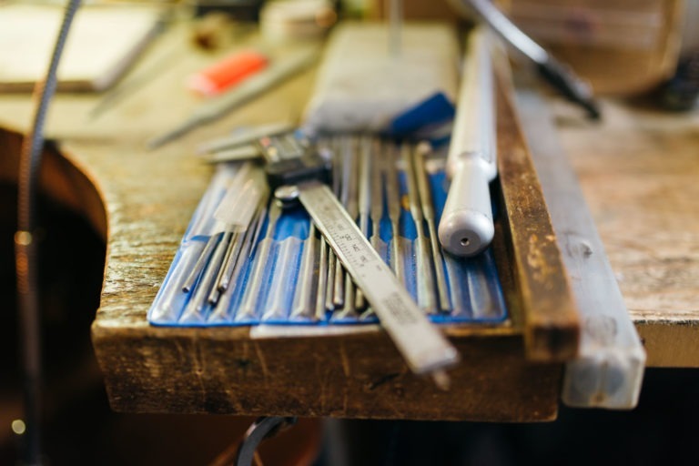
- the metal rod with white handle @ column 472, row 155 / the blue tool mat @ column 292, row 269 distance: 10.9 centimetres
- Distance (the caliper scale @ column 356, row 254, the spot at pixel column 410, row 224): 4.5 centimetres
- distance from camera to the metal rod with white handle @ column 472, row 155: 48.1 centimetres
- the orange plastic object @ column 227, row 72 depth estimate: 67.6 centimetres
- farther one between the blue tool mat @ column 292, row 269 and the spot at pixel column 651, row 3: the spot at pixel column 651, row 3
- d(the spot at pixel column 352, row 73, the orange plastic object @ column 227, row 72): 10.9 centimetres
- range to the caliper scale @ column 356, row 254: 43.8 centimetres
